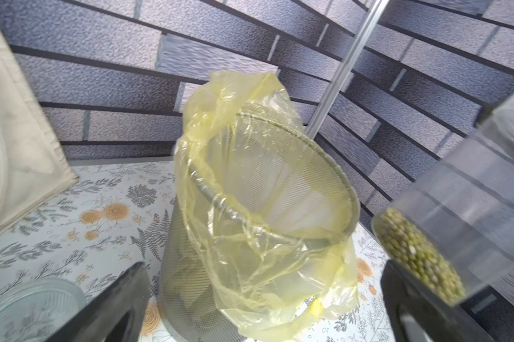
Input: Determine how far the end effector tips are from the yellow plastic bag @ (x=269, y=204).
(A) 1006 millimetres
(B) 343 millimetres
(C) 588 millimetres
Output: (B) 343 millimetres
